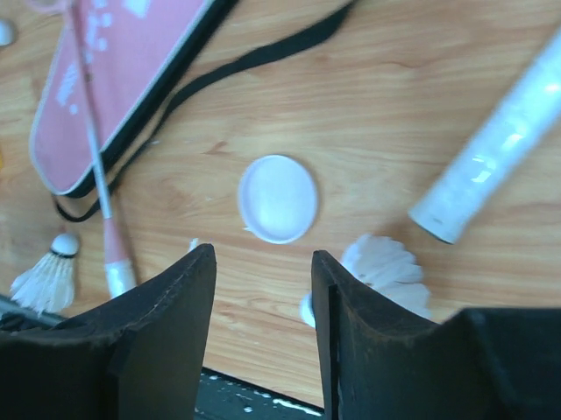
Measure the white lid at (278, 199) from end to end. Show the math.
Real span ≈ 6.7 cm
Opposite edges: (278, 155), (278, 243)
Span in pixels = 243 - 155 = 88 px
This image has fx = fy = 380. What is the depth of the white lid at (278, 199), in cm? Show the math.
Depth = focal length · real span / span in pixels = 380 · 6.7 / 88 = 28.9 cm
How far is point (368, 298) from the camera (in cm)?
9.1
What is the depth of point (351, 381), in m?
0.073
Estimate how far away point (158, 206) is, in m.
0.356
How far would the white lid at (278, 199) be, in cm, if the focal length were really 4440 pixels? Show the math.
Depth = focal length · real span / span in pixels = 4440 · 6.7 / 88 = 338.0 cm
